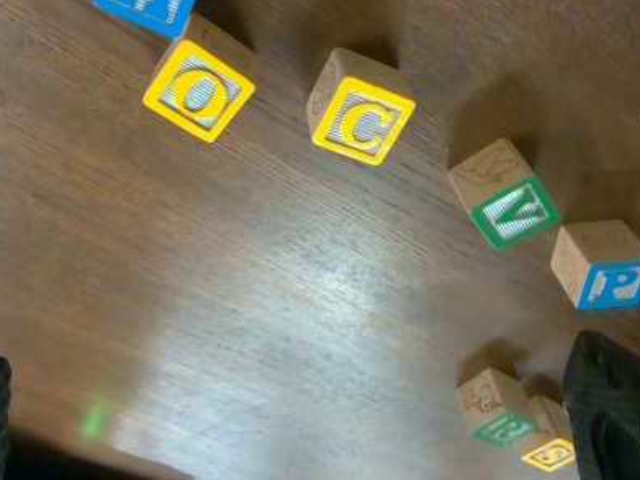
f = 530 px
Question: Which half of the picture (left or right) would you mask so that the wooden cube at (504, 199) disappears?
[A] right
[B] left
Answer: A

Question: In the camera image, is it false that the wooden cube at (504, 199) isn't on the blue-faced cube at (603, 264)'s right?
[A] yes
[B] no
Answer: B

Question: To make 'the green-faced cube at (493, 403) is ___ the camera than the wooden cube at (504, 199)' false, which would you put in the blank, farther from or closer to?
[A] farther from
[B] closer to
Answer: B

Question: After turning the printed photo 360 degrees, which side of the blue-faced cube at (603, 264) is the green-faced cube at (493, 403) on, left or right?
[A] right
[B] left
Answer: B

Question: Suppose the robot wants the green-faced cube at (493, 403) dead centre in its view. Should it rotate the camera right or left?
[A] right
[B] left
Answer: A

